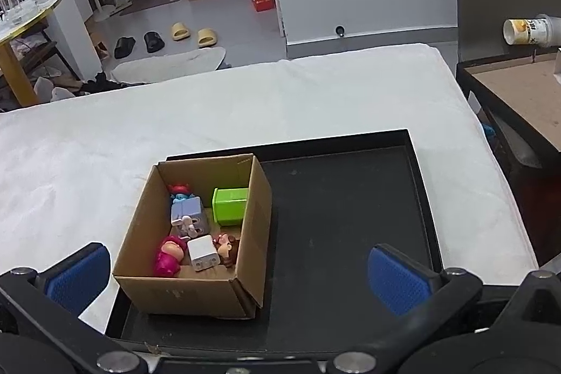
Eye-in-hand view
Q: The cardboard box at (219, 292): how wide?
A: roughly 18.7 centimeters
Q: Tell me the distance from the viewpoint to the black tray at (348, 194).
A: roughly 60.0 centimeters
